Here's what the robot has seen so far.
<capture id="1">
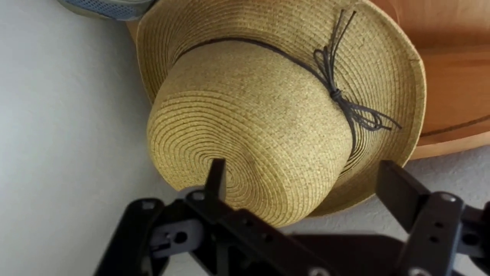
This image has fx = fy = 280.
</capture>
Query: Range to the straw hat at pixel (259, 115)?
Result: ~7.5 in.
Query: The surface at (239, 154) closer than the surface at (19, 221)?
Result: Yes.
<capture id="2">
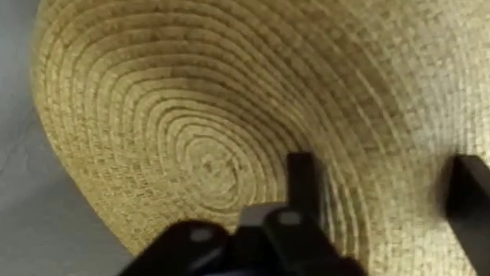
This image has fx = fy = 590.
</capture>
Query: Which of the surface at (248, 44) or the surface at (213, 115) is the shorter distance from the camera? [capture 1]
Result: The surface at (213, 115).
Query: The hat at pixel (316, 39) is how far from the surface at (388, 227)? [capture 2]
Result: ~2.2 in.
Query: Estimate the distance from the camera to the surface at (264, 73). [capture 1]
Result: ~8.2 in.
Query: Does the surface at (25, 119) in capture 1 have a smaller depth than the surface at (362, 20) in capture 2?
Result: No.
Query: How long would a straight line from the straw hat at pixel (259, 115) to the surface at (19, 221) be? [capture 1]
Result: ~13.0 in.
